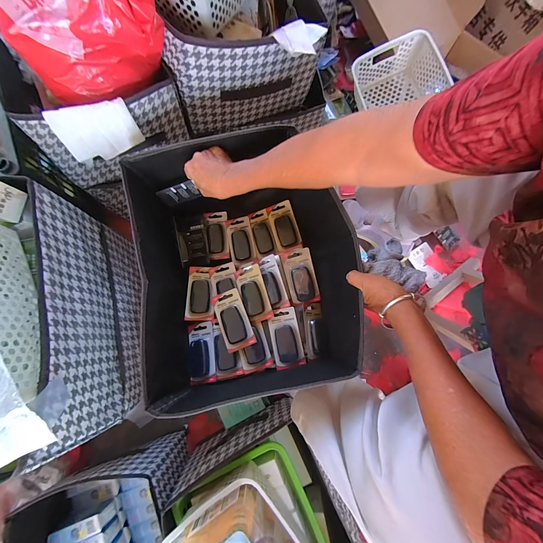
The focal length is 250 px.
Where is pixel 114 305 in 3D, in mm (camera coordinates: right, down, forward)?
(-321, 69, 504)

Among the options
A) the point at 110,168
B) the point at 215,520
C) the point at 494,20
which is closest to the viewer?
the point at 215,520

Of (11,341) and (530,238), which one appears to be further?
(11,341)

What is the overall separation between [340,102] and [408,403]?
2.594 feet

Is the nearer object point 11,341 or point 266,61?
point 11,341

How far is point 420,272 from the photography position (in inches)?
13.42

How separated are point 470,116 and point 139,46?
403 millimetres

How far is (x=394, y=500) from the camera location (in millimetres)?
219

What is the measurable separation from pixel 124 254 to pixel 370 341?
678 mm

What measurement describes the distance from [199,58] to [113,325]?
50.7 cm

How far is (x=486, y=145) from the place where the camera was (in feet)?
0.612

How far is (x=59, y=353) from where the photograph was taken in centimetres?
34.3

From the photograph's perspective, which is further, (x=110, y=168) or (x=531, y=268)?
(x=110, y=168)

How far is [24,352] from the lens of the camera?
0.311 meters

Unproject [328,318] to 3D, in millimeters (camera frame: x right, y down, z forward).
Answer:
(119, 98, 513)

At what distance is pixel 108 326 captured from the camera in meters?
0.470

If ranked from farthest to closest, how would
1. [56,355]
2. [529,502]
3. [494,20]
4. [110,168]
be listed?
1. [494,20]
2. [110,168]
3. [56,355]
4. [529,502]

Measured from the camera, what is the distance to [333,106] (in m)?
0.727

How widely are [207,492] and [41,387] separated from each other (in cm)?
36.5

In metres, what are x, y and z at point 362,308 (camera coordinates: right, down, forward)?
(0.127, 0.052, 0.347)

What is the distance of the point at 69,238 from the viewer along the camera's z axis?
1.401 ft

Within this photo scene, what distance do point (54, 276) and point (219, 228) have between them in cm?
29.7

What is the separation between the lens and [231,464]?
470mm
